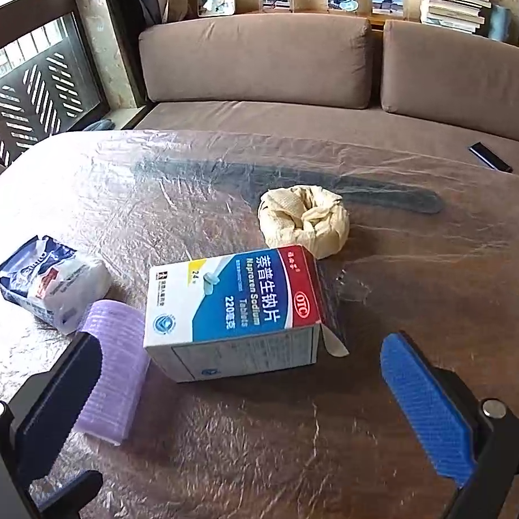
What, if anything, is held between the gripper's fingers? Nothing; the gripper is open
How wide is the box near column 232, row 309, so I know how far to open the claw? (in cm) 8 centimetres
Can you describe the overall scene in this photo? A round brown table with a clear plastic cover holds a medicine carton, a purple roll, a soft plastic packet and a crumpled cream-coloured bundle. Two gripper fingers reach in from the lower corners, and a brown sofa with a dark phone-like object on its seat stands behind the table.
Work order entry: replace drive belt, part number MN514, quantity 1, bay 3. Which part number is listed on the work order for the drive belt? The part number listed is MN514.
Of the brown sofa near column 374, row 88 and the box near column 232, row 309, which is a longer way from the camera? the brown sofa
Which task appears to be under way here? Possibly reaching to pick up a tabletop item
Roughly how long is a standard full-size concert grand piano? A concert grand piano is roughly 2.7 metres, or about 9 feet, long.
